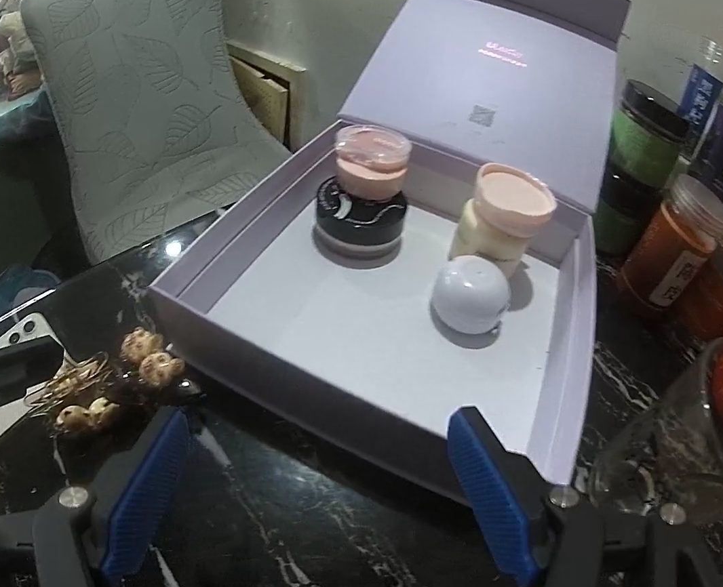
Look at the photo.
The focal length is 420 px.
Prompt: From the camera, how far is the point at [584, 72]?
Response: 31.6 cm.

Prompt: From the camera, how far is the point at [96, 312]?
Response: 24.5 cm.

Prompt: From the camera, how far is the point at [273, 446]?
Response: 20.9 cm.

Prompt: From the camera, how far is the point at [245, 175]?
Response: 82.0 cm.

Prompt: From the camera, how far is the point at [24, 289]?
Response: 82.4 cm.

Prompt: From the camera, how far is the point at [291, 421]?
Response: 21.9 cm.

